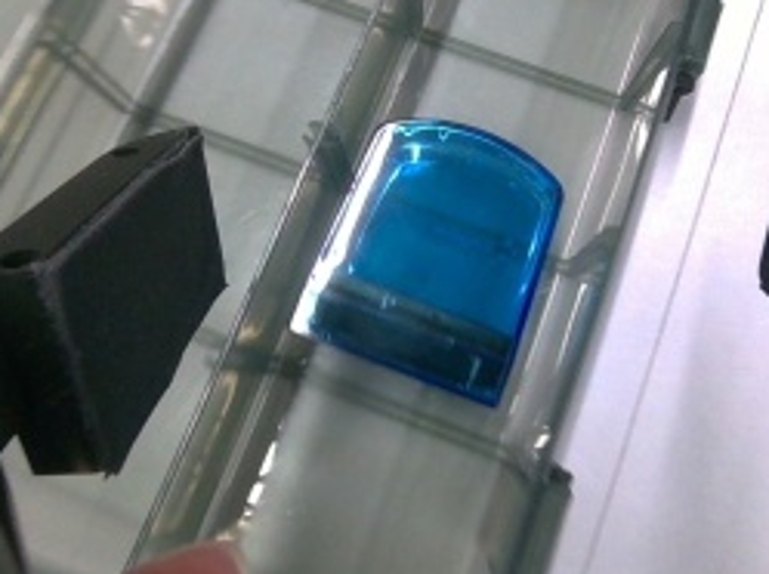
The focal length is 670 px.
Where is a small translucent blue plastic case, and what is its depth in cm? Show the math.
Pixel: (421, 282)
Endpoints: (394, 366), (484, 132)
Size in the image = √((484 - 394)² + (366 - 132)²) = 251 px
Physical size ≈ 5.9 cm
Depth = focal length · physical size / size in the image = 670 · 5.9 / 251 = 15.7 cm
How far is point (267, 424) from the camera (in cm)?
16.3
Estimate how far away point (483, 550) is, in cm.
15.8
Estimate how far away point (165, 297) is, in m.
0.085
